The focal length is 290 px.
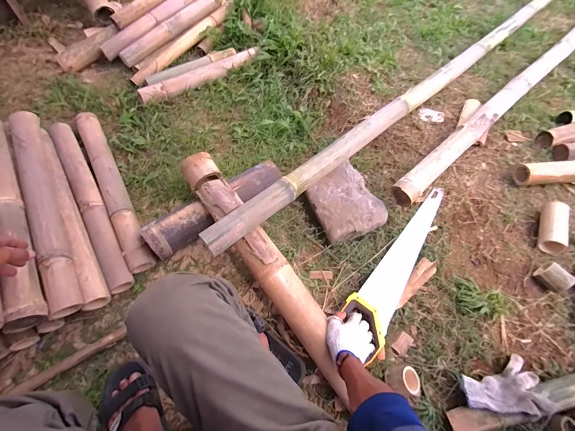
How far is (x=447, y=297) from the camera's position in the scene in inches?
31.47

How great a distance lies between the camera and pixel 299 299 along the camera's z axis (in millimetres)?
704

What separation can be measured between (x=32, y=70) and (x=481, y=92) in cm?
173.1

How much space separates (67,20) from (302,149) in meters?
1.219

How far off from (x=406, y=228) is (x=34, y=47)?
1575mm

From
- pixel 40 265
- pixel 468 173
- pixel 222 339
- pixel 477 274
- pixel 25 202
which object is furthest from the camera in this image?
pixel 468 173

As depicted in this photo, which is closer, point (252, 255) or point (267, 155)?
point (252, 255)

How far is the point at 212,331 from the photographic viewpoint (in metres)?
0.350

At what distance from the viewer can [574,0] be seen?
151.2 cm

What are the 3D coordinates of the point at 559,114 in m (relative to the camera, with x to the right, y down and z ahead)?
(1.008, -0.374, 1.080)

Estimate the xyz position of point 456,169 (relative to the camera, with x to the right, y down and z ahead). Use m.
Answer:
(0.547, -0.148, 0.945)

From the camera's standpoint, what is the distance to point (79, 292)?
0.673 meters

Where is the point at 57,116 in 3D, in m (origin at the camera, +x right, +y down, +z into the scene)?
(-0.790, -0.342, 1.008)

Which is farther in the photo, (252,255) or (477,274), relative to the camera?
(477,274)

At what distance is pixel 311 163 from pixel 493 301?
23.45 inches

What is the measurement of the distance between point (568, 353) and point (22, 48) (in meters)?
2.055

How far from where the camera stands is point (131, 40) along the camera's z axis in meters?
1.112

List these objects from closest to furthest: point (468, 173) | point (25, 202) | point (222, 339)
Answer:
point (222, 339) → point (25, 202) → point (468, 173)

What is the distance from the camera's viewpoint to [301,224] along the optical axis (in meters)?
0.930

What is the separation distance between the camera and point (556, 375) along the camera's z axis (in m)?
0.684

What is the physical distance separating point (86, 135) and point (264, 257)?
72.3cm

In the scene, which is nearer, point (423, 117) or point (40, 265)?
point (40, 265)

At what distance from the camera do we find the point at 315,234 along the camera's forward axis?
89.8cm
